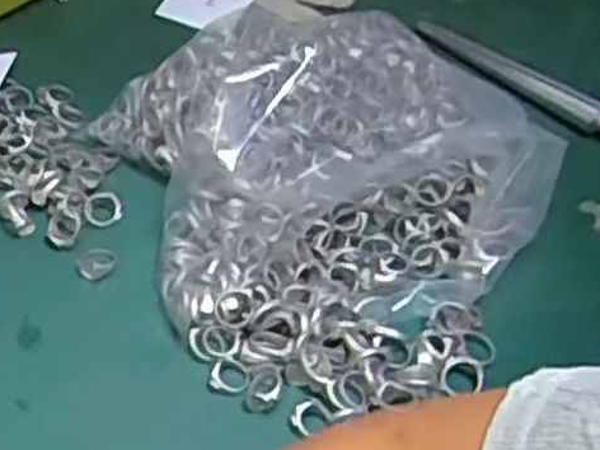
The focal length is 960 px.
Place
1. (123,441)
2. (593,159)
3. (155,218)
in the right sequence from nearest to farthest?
(123,441), (155,218), (593,159)

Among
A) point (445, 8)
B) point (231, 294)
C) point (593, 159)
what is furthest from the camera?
point (445, 8)

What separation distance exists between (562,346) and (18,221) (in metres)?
0.365

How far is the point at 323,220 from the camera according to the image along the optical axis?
65.5cm

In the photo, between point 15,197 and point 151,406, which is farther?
point 15,197

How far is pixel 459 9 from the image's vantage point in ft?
2.972

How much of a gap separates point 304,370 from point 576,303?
20.3 cm

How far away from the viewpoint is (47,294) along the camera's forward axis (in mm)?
610

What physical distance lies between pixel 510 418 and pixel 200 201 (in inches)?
12.66

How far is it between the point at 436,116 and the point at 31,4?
38.7 centimetres

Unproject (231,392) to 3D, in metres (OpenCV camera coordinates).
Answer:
(-0.040, 0.099, 0.568)

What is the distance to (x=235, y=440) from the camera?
1.791ft

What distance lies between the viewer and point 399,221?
0.685 m

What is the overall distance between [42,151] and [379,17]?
30.0 cm

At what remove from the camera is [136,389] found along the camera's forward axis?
0.568 m

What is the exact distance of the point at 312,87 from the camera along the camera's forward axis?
769 millimetres

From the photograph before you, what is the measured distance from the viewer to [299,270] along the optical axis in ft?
2.072

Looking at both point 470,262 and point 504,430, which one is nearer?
point 504,430

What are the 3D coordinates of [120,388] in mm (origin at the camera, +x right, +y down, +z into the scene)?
(-107, 98, 566)

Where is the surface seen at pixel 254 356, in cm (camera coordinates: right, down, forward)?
(-2.7, 7.8, 57.5)

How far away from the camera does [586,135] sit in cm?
78.3

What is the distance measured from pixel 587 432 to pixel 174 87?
17.09 inches

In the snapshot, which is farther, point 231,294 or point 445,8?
point 445,8
